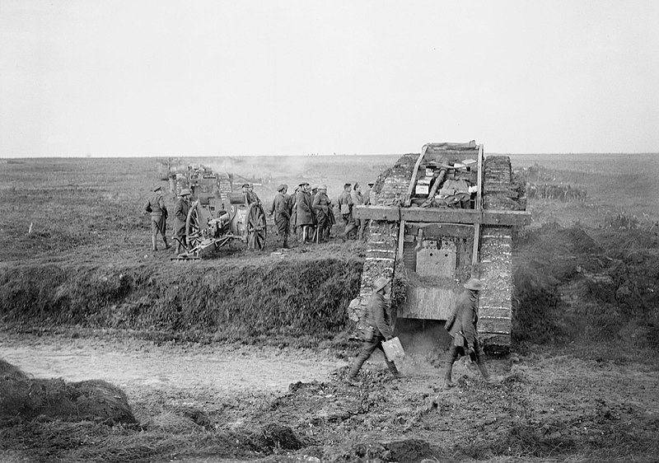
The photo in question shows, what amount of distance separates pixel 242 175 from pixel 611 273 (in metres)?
31.9

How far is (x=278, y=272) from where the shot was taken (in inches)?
505

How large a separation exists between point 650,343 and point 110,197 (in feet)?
83.3

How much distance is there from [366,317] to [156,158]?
6994 cm

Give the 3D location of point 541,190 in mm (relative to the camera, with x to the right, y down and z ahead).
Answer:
(9696, -1864, 31109)

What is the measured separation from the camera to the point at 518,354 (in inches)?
419

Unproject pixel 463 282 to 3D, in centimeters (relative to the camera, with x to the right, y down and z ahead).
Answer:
(220, 83, 1119)

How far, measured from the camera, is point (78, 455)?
6.34 meters

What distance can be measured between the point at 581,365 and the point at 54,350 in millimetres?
8686

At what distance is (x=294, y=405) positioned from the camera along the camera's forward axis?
28.2 feet

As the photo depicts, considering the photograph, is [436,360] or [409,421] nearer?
[409,421]

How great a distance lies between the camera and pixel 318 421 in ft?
26.1

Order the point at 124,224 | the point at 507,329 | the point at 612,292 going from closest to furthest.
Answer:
the point at 507,329
the point at 612,292
the point at 124,224

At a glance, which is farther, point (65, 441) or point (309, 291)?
point (309, 291)

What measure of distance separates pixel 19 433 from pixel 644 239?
1349 centimetres

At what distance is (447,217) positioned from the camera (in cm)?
1136

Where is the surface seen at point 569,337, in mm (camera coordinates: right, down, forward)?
(4016, 1770, 11383)

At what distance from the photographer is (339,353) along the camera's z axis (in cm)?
1116

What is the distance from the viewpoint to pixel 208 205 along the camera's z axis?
56.3 ft

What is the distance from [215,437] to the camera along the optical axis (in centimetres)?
680

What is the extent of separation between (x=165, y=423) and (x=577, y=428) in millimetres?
4568

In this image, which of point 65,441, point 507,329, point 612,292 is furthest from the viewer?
point 612,292

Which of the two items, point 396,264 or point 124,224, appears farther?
point 124,224
